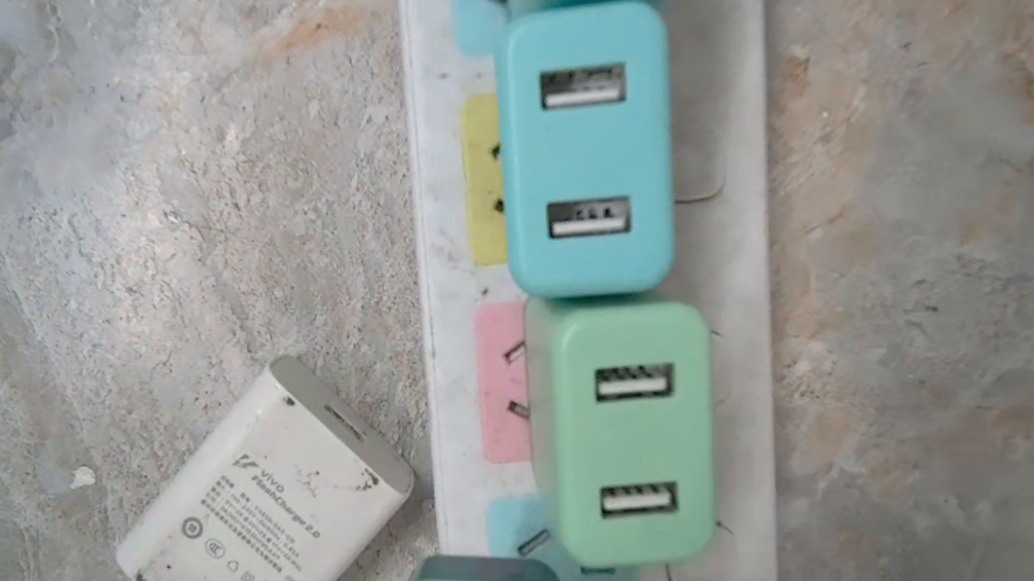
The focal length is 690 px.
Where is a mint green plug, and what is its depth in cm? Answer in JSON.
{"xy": [618, 355], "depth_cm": 11.5}
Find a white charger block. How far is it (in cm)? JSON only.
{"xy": [289, 488], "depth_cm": 16.8}
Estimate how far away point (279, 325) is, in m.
0.19
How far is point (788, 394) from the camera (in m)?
0.19
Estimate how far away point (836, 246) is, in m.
0.19
